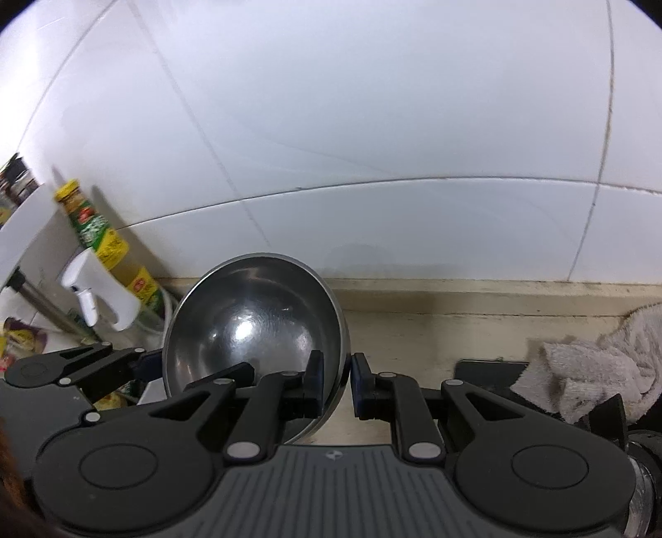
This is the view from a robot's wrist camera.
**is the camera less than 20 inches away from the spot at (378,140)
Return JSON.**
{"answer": true}

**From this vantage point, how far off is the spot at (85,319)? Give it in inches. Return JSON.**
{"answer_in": 14.0}

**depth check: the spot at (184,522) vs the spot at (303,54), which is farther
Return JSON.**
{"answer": "spot at (303,54)"}

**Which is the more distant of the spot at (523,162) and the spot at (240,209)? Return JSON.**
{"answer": "spot at (240,209)"}

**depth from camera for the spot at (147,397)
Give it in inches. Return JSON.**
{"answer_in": 12.7}

